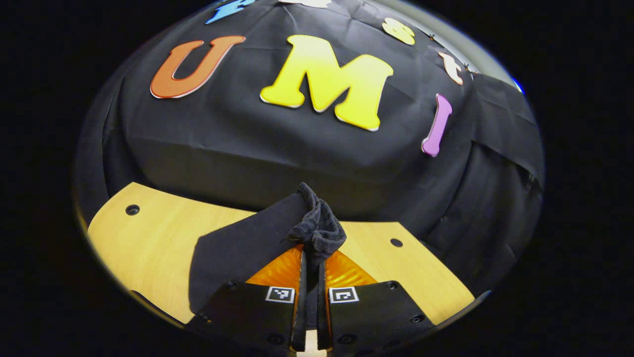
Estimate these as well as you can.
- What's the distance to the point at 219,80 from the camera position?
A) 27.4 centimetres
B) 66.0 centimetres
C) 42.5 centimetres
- A
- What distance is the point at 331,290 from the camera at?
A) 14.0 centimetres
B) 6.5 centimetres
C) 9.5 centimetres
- B
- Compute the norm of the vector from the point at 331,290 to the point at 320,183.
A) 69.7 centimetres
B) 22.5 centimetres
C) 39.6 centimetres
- C
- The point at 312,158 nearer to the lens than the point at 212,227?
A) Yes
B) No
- B
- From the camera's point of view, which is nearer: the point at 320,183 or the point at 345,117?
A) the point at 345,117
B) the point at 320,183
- A
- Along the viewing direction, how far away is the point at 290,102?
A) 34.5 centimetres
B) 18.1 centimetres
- A
